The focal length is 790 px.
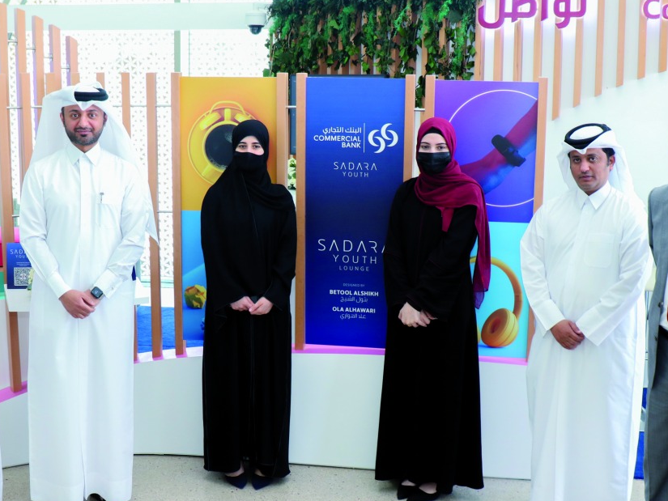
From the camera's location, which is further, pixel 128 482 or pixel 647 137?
pixel 647 137

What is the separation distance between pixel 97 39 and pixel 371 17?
353 cm

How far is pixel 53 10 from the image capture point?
8.29m

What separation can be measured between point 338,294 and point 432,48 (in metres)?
3.55

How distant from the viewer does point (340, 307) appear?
4.14 metres

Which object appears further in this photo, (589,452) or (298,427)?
(298,427)

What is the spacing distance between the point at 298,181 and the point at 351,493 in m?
1.57

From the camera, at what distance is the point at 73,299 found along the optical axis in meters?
3.37

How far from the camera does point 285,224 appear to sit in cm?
379

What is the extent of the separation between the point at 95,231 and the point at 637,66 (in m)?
4.93

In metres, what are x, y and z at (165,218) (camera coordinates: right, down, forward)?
(-2.07, -0.40, 9.67)

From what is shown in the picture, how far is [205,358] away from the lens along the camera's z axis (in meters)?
3.84

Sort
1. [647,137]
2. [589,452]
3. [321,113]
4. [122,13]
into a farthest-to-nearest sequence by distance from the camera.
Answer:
[122,13] → [647,137] → [321,113] → [589,452]

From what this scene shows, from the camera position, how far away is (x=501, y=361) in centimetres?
402

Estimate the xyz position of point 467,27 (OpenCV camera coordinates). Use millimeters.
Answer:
(1149, -1925, 6853)

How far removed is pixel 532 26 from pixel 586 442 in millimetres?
4305

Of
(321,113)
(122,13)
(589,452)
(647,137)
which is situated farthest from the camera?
(122,13)

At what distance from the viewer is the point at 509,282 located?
404 cm

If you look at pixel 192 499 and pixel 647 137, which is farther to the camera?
pixel 647 137

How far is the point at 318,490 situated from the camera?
3862mm

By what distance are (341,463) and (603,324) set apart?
163cm

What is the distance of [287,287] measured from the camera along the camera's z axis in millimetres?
3794

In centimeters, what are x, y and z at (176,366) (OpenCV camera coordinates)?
(-84, 62, 420)
